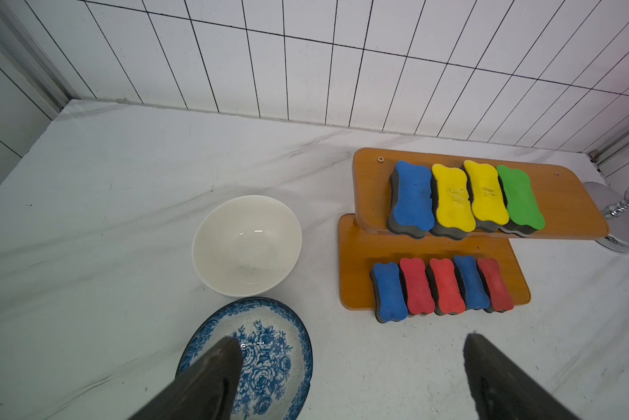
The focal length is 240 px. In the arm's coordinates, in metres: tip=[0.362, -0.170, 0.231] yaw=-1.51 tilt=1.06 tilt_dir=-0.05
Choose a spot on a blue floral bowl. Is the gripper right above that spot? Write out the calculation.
Blue floral bowl: at (303, 338)
Spot straight below the gripper: (311, 362)
Error right in the image: about -0.010 m
Error up in the image: about 0.020 m
Image right, in the arm's axes = (cos(yaw), sin(yaw)) = (cos(-1.51), sin(-1.51)) = (0.061, -0.998)
Image up, in the arm's axes = (-sin(yaw), cos(yaw)) = (0.998, 0.061)
Move = error right * image right + error up * image up = -0.010 * (0.061, -0.998) + 0.020 * (0.998, 0.061) = (0.019, 0.011) m
Goal = tip + move = (0.362, -0.170) + (0.019, 0.011) = (0.381, -0.159) m
Length of the move = sqrt(0.019^2 + 0.011^2) = 0.022 m
Lined up (within 0.02 m)? 0.022 >= 0.02, so no
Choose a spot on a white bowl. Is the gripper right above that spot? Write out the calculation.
White bowl: at (216, 226)
Spot straight below the gripper: (311, 362)
Error right in the image: about -0.125 m
Error up in the image: about 0.132 m
Image right, in the arm's axes = (cos(yaw), sin(yaw)) = (cos(-1.51), sin(-1.51)) = (0.061, -0.998)
Image up, in the arm's axes = (-sin(yaw), cos(yaw)) = (0.998, 0.061)
Move = error right * image right + error up * image up = -0.125 * (0.061, -0.998) + 0.132 * (0.998, 0.061) = (0.124, 0.133) m
Goal = tip + move = (0.362, -0.170) + (0.124, 0.133) = (0.486, -0.037) m
Length of the move = sqrt(0.124^2 + 0.133^2) = 0.182 m
Lined up (within 0.02 m)? 0.182 >= 0.02, so no
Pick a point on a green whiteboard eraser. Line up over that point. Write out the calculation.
Green whiteboard eraser: at (519, 198)
Spot straight below the gripper: (311, 362)
Error right in the image: about 0.185 m
Error up in the image: about 0.128 m
Image right, in the arm's axes = (cos(yaw), sin(yaw)) = (cos(-1.51), sin(-1.51)) = (0.061, -0.998)
Image up, in the arm's axes = (-sin(yaw), cos(yaw)) = (0.998, 0.061)
Move = error right * image right + error up * image up = 0.185 * (0.061, -0.998) + 0.128 * (0.998, 0.061) = (0.139, -0.177) m
Goal = tip + move = (0.362, -0.170) + (0.139, -0.177) = (0.501, -0.347) m
Length of the move = sqrt(0.139^2 + (-0.177)^2) = 0.225 m
Lined up before moving (within 0.02 m)? 0.225 >= 0.02, so no
